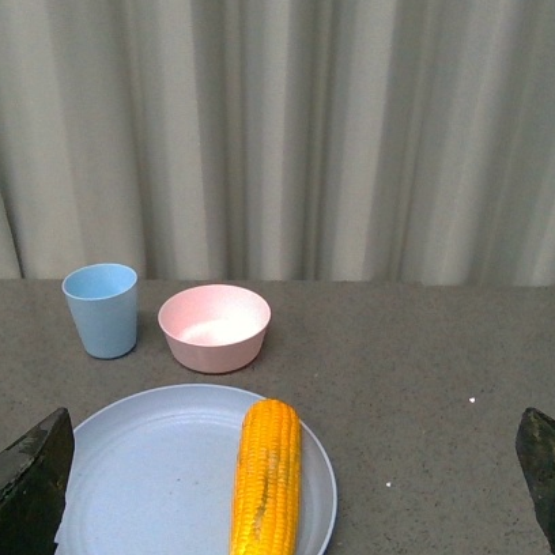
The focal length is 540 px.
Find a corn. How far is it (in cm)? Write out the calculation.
Pixel: (268, 460)
Edge pixels: (233, 499), (298, 504)
Apparent size = sqrt((298 - 233)^2 + (504 - 499)^2) = 65 px
Physical size ≈ 4.6 cm
Depth = focal length * physical size / apparent size = 540 * 4.6 / 65 = 38.2 cm
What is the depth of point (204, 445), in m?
0.470
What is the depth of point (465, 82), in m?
0.620
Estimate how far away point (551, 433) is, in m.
0.091
